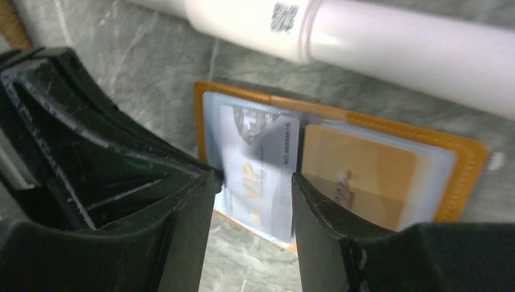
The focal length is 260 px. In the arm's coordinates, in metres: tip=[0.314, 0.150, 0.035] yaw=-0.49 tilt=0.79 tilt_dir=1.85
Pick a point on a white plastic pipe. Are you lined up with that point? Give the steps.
White plastic pipe: at (442, 56)
Going straight down, the gripper lands at: (269, 167)
Offset right in the image ≈ 0.079 m
Offset up in the image ≈ 0.066 m
Image right, in the arm's axes = (cos(yaw), sin(yaw)) = (cos(-0.49), sin(-0.49)) = (0.882, -0.471)
Image up, in the arm's axes = (-sin(yaw), cos(yaw)) = (0.471, 0.882)
Move = offset right * image right + offset up * image up = 0.079 * (0.882, -0.471) + 0.066 * (0.471, 0.882) = (0.101, 0.021) m
Target = tip + move = (0.314, 0.150) + (0.101, 0.021) = (0.415, 0.171) m
Distance to move = sqrt(0.101^2 + 0.021^2) = 0.103 m
Lined up (within 0.02 m)? 0.103 >= 0.02, so no
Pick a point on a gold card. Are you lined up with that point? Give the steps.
Gold card: at (362, 171)
Going straight down, the gripper lands at: (269, 167)
Offset right in the image ≈ 0.055 m
Offset up in the image ≈ 0.011 m
Image right, in the arm's axes = (cos(yaw), sin(yaw)) = (cos(-0.49), sin(-0.49)) = (0.882, -0.471)
Image up, in the arm's axes = (-sin(yaw), cos(yaw)) = (0.471, 0.882)
Move = offset right * image right + offset up * image up = 0.055 * (0.882, -0.471) + 0.011 * (0.471, 0.882) = (0.054, -0.016) m
Target = tip + move = (0.314, 0.150) + (0.054, -0.016) = (0.368, 0.134) m
Distance to move = sqrt(0.054^2 + (-0.016)^2) = 0.056 m
Lined up (within 0.02 m)? 0.056 >= 0.02, so no
